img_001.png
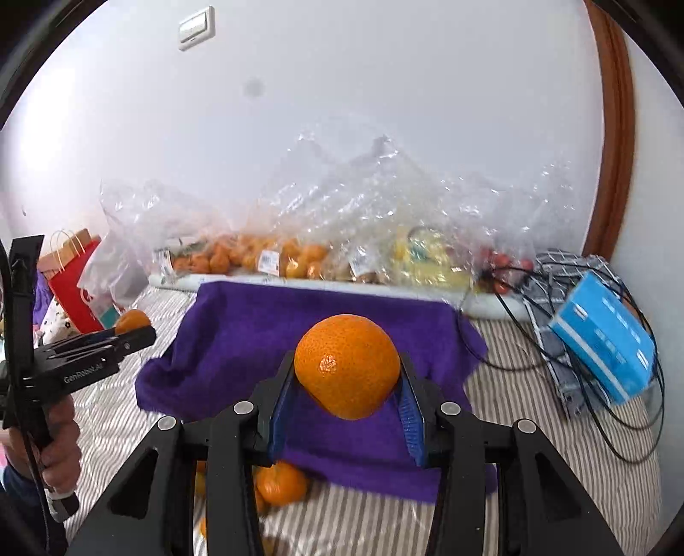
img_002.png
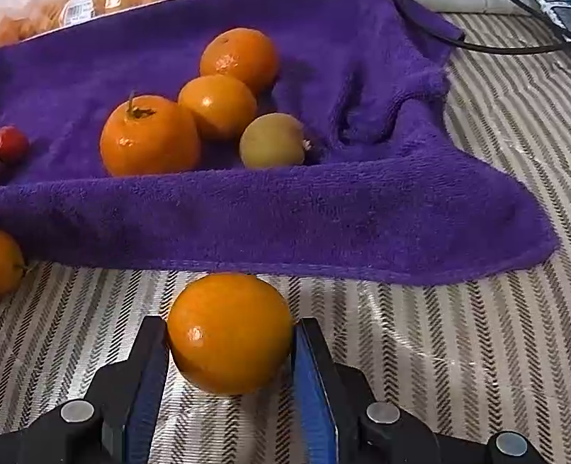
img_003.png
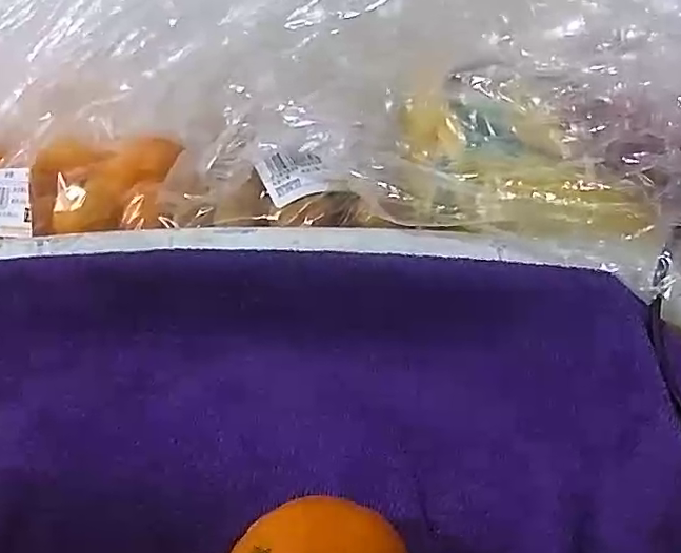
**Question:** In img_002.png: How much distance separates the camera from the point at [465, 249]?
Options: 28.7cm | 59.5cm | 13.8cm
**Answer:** 13.8cm

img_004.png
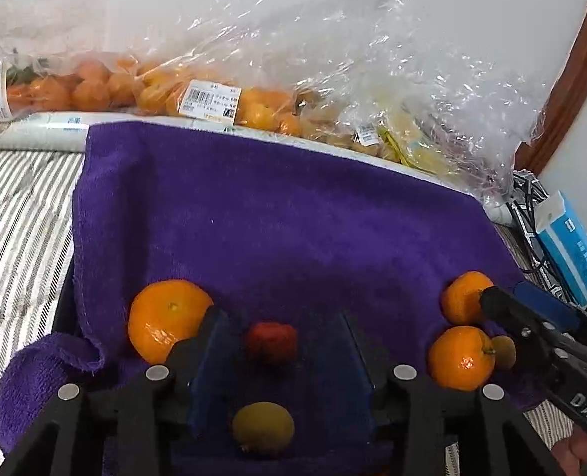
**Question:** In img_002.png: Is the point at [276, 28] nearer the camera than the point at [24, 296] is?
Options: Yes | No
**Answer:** No

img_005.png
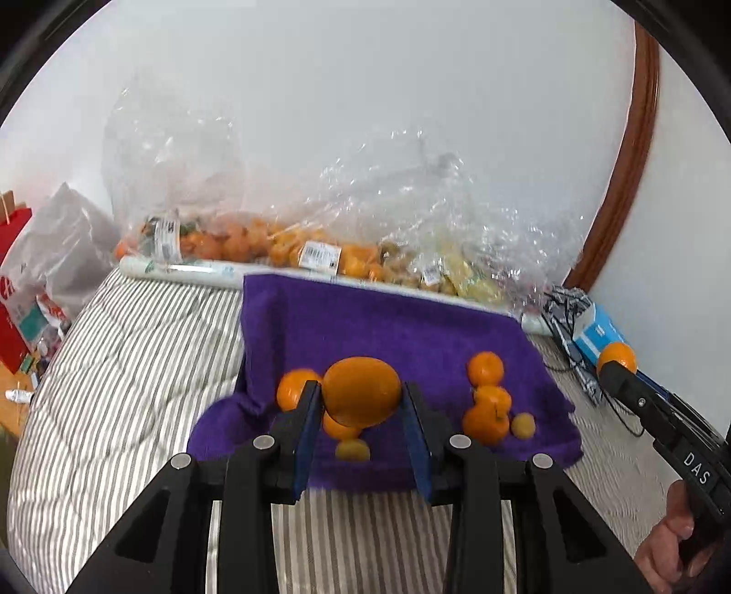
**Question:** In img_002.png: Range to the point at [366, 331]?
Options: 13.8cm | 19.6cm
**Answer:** 13.8cm

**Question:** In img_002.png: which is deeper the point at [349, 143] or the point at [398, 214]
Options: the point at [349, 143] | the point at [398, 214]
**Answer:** the point at [349, 143]

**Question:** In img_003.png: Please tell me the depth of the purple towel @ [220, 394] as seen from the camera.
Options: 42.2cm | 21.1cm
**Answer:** 21.1cm

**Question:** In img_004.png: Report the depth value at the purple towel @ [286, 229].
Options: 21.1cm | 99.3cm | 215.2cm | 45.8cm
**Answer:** 21.1cm

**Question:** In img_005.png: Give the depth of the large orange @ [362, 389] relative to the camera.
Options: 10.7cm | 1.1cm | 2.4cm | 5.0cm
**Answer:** 10.7cm

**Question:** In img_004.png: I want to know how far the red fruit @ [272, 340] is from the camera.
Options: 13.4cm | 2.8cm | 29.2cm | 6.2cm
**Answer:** 13.4cm

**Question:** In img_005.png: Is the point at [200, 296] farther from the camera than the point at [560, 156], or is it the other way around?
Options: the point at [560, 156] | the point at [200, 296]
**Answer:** the point at [560, 156]

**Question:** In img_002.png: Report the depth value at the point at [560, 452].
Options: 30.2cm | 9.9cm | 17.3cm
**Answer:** 9.9cm

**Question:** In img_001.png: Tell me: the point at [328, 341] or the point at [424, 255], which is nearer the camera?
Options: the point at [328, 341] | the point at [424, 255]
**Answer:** the point at [328, 341]

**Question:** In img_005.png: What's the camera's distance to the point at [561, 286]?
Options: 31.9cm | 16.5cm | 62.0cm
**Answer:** 62.0cm

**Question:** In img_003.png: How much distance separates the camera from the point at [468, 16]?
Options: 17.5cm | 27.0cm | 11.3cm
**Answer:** 27.0cm

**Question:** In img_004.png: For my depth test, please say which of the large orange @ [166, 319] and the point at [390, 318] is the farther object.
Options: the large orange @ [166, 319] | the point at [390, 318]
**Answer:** the point at [390, 318]

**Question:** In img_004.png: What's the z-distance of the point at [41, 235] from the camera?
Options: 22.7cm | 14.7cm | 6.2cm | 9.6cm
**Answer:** 14.7cm

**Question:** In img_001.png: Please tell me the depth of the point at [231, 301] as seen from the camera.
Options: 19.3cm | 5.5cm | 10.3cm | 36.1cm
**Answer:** 36.1cm

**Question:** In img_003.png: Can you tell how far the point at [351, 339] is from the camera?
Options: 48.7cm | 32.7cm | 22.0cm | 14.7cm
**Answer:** 22.0cm

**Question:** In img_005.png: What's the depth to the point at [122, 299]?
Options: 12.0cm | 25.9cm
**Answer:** 25.9cm

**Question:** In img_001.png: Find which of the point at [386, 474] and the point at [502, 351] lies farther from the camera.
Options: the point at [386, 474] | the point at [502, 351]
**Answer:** the point at [502, 351]

